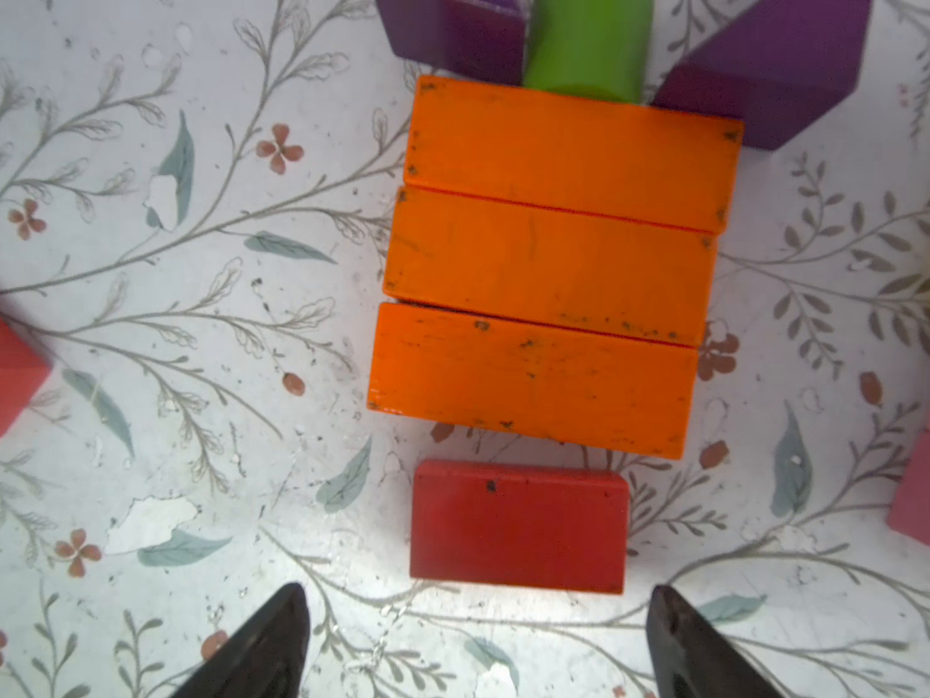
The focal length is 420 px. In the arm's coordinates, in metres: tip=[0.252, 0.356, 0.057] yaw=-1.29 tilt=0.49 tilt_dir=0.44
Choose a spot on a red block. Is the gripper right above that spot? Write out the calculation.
Red block: pixel (506, 524)
Going straight down, the gripper lands at: (488, 567)
Offset right in the picture ~ 0.005 m
Offset up in the picture ~ 0.011 m
Picture right, in the arm's axes = (cos(yaw), sin(yaw)) = (cos(-1.29), sin(-1.29)) = (0.277, -0.961)
Picture up, in the arm's axes = (-sin(yaw), cos(yaw)) = (0.961, 0.277)
Move = offset right * picture right + offset up * picture up = 0.005 * (0.277, -0.961) + 0.011 * (0.961, 0.277) = (0.012, -0.002) m
Target = tip + move = (0.252, 0.356) + (0.012, -0.002) = (0.264, 0.354) m
Distance to move = sqrt(0.012**2 + (-0.002)**2) = 0.012 m
Lined up (within 0.02 m)? 0.012 < 0.02, so yes
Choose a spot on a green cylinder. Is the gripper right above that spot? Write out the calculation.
Green cylinder: pixel (586, 59)
Going straight down, the gripper lands at: (488, 567)
Offset right in the picture ~ 0.025 m
Offset up in the picture ~ 0.128 m
Picture right, in the arm's axes = (cos(yaw), sin(yaw)) = (cos(-1.29), sin(-1.29)) = (0.277, -0.961)
Picture up, in the arm's axes = (-sin(yaw), cos(yaw)) = (0.961, 0.277)
Move = offset right * picture right + offset up * picture up = 0.025 * (0.277, -0.961) + 0.128 * (0.961, 0.277) = (0.130, 0.011) m
Target = tip + move = (0.252, 0.356) + (0.130, 0.011) = (0.382, 0.367) m
Distance to move = sqrt(0.130**2 + 0.011**2) = 0.130 m
Lined up (within 0.02 m)? 0.130 >= 0.02, so no
